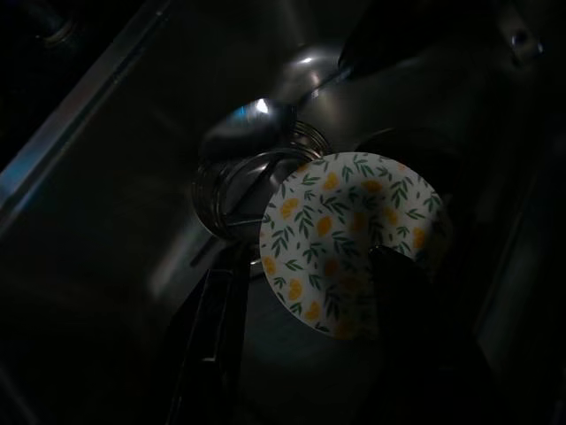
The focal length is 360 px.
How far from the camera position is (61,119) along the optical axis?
1.039ft

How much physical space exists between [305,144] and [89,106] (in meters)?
0.23

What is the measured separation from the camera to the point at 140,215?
1.277 feet

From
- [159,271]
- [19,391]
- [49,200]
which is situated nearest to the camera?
[19,391]

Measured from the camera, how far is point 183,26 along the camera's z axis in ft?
1.22

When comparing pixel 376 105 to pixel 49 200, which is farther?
pixel 376 105

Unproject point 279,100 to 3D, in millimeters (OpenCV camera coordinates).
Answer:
(-10, -150, 496)

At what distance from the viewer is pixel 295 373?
0.34 meters

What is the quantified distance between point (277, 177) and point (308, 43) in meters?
0.18

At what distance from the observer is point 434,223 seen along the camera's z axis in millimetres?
347

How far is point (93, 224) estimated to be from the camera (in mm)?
347

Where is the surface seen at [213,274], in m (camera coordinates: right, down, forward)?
(-0.018, 0.016, 0.088)

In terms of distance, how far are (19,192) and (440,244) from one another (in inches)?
14.64

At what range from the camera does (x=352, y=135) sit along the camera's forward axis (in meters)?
0.46

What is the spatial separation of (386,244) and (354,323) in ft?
0.27

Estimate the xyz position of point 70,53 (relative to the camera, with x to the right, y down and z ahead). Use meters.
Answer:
(-0.211, -0.152, 0.350)

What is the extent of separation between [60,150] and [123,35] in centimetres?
12.9

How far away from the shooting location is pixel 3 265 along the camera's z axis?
0.936 ft

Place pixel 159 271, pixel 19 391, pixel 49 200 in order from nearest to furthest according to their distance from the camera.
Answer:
pixel 19 391, pixel 49 200, pixel 159 271

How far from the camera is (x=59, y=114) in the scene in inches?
12.53

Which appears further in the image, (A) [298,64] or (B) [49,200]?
(A) [298,64]

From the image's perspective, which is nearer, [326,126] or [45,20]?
[45,20]

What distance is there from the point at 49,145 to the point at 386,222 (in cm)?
31.8
